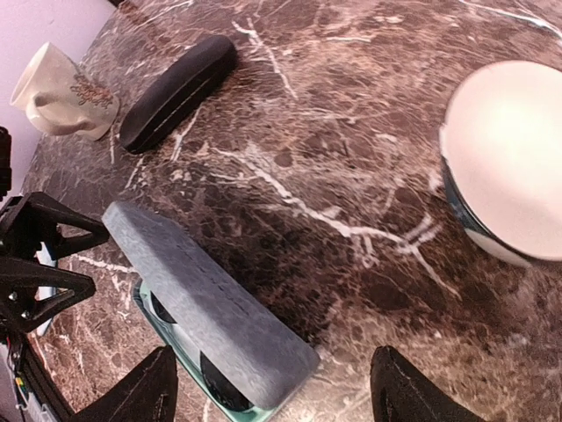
Query: What depth would a depth sensor at the camera report for the black oblong case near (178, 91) in centimeters?
Result: Roughly 26.4 centimetres
Query: How far is the black oblong case displaced sideways from the gripper fingers in centimeters?
Result: 9.1 centimetres to the left
Query: Please tell me how far I should go up or down in the tool frame to center on the black oblong case. I need it in centimeters.
Result: 7.7 centimetres up
